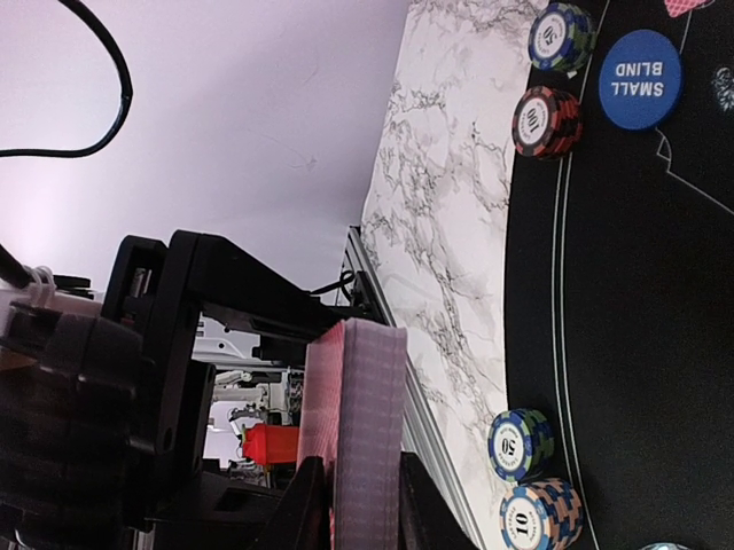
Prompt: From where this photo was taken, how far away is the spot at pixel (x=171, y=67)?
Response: Approx. 46.9cm.

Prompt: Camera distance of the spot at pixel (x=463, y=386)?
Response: Approx. 27.8cm.

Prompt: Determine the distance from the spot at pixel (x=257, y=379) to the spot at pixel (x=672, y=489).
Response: Approx. 136.0cm.

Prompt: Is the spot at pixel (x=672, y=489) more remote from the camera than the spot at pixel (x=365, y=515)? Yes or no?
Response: Yes.

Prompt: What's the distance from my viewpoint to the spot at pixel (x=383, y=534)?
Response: Approx. 7.9cm.

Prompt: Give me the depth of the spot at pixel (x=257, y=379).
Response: Approx. 134.0cm.

